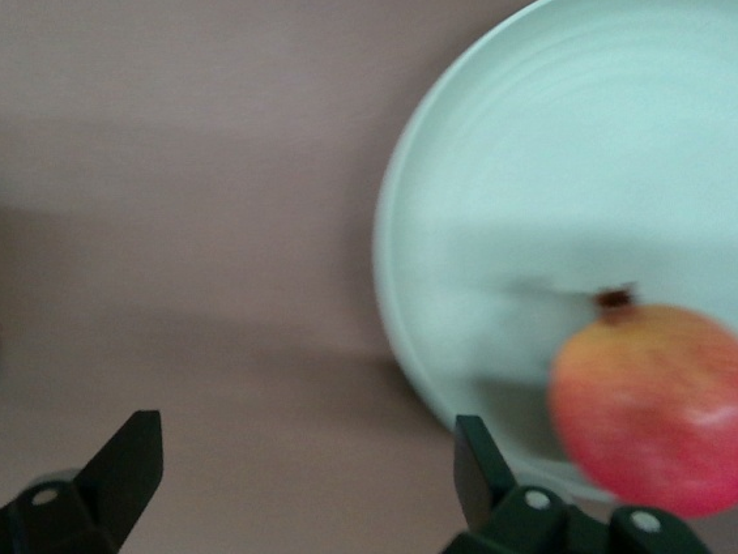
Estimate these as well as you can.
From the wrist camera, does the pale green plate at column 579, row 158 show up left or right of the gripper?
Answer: Right
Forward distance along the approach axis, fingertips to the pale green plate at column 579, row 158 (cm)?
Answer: 7.5 centimetres
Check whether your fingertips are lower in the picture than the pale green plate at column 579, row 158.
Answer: Yes
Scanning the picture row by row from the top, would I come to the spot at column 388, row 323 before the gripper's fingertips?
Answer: Yes
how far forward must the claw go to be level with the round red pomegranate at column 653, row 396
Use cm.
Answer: 2.0 centimetres
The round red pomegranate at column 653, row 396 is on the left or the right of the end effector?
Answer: Right
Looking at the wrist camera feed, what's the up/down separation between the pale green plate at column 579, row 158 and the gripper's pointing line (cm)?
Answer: Up: 9.0 centimetres
